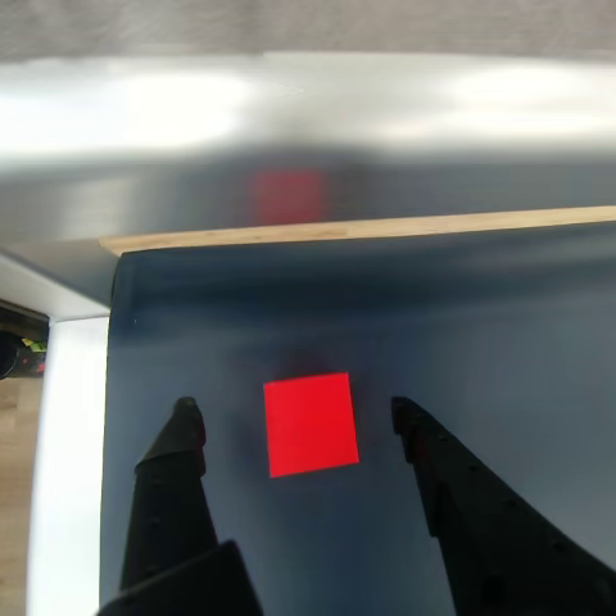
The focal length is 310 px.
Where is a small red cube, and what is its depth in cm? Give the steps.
Position in the image: (309, 425)
Opposite edges: (303, 377), (315, 470)
Size in the image = √((315 − 303)² + (470 − 377)²) = 94 px
True size ≈ 3.0 cm
Distance from the camera = focal length × true size / size in the image = 310 × 3.0 / 94 = 9.9 cm
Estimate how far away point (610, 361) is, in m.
0.158
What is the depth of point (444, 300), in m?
0.158
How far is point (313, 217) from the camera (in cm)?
8.8
